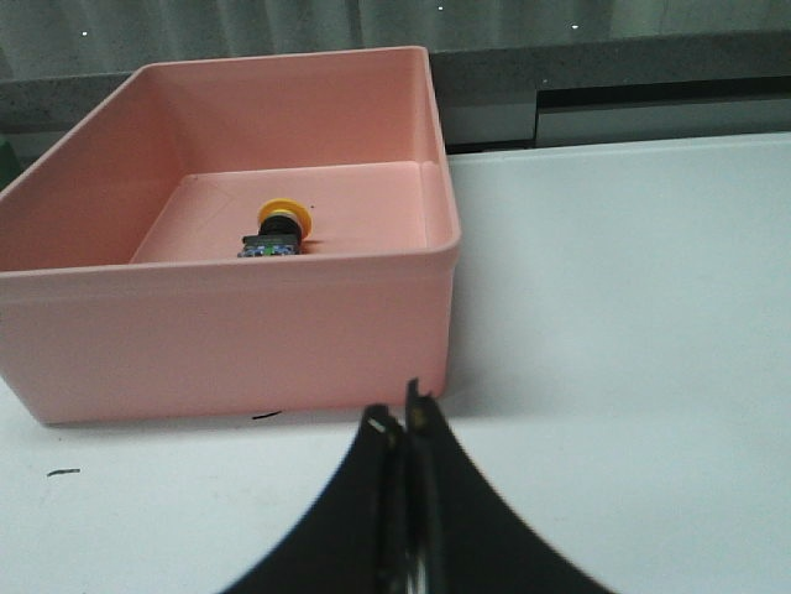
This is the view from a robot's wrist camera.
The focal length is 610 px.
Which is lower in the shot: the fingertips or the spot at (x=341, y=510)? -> the spot at (x=341, y=510)
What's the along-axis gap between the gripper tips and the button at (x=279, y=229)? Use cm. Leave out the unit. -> 29.9
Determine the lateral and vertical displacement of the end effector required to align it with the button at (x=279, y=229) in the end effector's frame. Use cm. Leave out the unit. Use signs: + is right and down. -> [-8.1, 4.0]
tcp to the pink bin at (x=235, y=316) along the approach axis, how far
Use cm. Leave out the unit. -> 15.2
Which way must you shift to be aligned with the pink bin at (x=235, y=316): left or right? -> left
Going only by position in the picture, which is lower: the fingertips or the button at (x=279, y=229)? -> the fingertips
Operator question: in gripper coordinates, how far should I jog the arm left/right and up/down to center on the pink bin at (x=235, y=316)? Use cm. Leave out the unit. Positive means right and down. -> [-7.4, 3.9]
